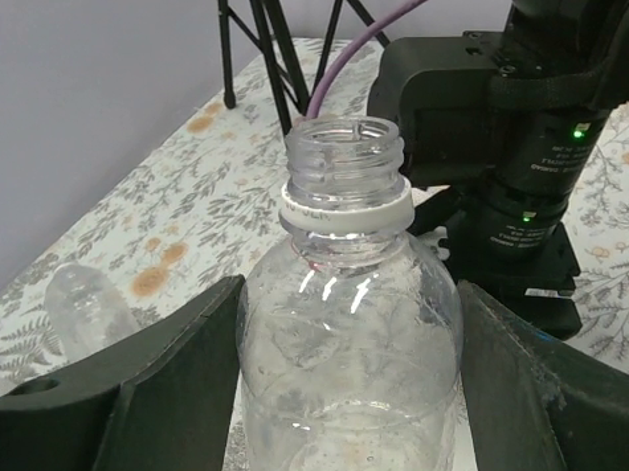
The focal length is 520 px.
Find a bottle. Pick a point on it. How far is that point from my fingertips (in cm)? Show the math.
Where the fingertips would meet: pixel (351, 292), depth ≈ 14.9 cm
Bottle: pixel (350, 311), depth ≈ 11.7 cm
Ahead = object depth - fingertip depth = 11.7 - 14.9 = -3.2 cm
Right of the fingertips ≈ 0.0 cm
Down from the fingertips ≈ 0.0 cm
Distance = sqrt(ahead^2 + right^2 + down^2) = sqrt((-3.2)^2 + 0.0^2 + 0.0^2) = 3.2 cm
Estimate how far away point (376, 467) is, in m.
0.123
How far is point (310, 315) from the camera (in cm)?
11.7
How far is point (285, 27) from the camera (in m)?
0.607
